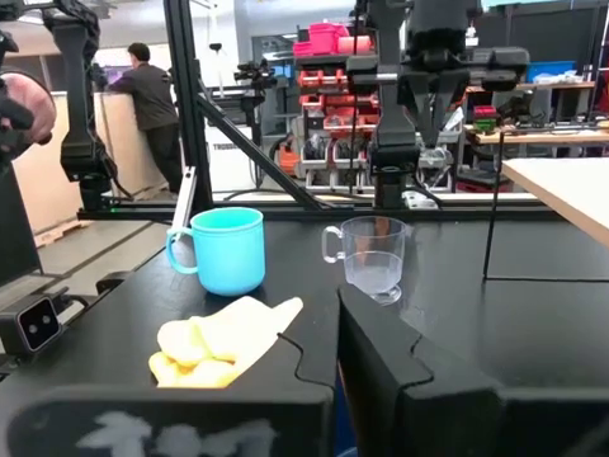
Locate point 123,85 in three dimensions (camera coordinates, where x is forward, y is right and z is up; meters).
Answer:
(3.349, -1.492, 1.177)

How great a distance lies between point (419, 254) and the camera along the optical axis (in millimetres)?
609

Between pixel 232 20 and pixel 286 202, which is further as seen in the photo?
pixel 232 20

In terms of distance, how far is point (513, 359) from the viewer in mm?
373

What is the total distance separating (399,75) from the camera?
44.5 cm

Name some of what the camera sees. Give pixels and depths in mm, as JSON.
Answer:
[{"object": "person", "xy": [147, 94], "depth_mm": 3349}]

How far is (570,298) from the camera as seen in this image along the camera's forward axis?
0.468 metres

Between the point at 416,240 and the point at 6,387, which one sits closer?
the point at 6,387

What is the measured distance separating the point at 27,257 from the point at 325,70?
2.374m

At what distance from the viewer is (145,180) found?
11.829 feet

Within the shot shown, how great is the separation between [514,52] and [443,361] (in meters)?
0.451

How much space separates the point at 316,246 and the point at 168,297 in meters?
0.245

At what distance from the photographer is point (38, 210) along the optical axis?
10.478 feet

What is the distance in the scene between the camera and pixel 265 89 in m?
3.474

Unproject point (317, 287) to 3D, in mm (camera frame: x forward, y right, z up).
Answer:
(524, 17, -75)

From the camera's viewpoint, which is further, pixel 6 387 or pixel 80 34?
pixel 80 34

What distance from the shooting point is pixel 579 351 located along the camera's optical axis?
14.97 inches

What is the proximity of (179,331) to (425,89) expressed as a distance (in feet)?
1.166
